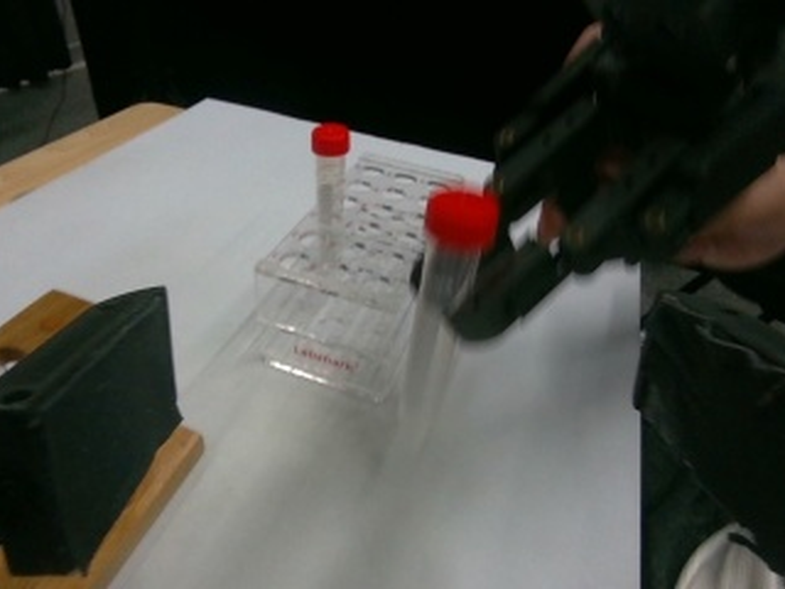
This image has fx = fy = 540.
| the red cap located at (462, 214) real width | 2.0 cm. |
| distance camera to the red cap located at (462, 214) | 15.1 cm. |
